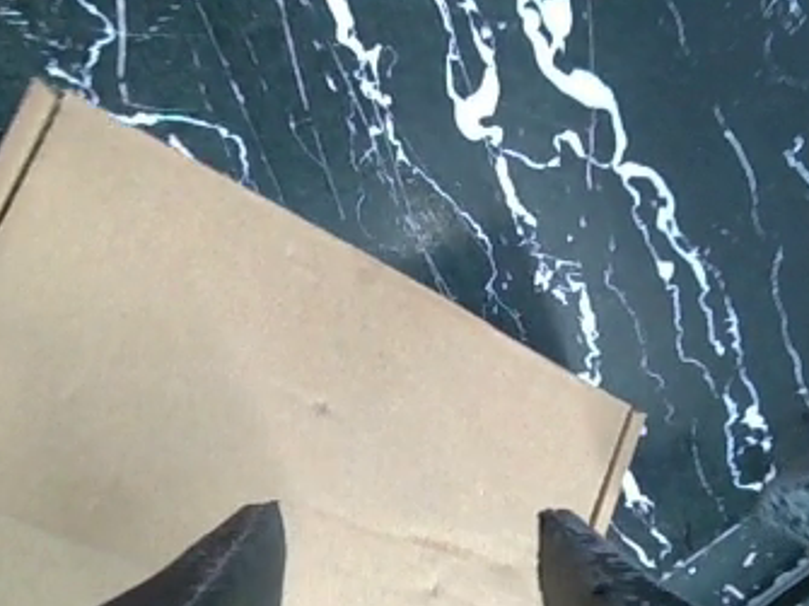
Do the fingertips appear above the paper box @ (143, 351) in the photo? no
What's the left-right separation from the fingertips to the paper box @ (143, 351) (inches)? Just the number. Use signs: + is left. +2.4
